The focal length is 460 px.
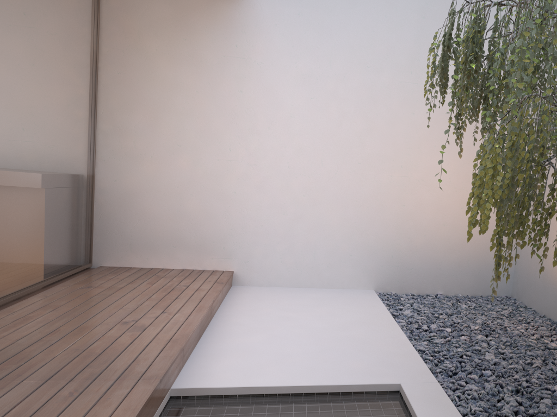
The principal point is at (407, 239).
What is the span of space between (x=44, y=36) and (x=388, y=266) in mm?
3096

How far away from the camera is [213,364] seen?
2.43 metres

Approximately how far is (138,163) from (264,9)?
168 centimetres

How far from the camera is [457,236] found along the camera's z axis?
462cm

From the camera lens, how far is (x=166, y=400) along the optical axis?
2.07 meters

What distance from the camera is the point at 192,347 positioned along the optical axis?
256 centimetres

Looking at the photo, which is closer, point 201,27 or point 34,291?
point 34,291

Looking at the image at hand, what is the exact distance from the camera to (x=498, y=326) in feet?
12.3

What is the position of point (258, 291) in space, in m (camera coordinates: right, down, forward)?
(-1.31, 0.46, 4.03)

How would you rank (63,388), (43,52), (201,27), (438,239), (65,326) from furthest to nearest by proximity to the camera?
(438,239)
(201,27)
(43,52)
(65,326)
(63,388)

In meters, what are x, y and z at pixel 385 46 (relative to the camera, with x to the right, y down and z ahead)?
(-0.23, -1.78, 4.20)

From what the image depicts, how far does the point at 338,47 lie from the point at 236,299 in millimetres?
2368

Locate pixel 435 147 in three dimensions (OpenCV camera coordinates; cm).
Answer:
(26, -89, 444)

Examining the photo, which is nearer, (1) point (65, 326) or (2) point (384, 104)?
(1) point (65, 326)

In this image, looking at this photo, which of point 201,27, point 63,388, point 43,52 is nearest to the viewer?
point 63,388

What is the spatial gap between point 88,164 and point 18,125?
3.26ft

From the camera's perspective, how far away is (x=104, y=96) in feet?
12.2

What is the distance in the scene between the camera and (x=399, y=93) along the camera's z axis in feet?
14.1

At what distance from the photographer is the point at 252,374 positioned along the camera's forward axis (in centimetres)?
235

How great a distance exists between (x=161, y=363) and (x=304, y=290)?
2180 mm

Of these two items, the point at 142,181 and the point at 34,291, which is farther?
the point at 142,181

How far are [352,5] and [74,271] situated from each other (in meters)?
3.16

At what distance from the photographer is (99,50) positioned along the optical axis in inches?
145
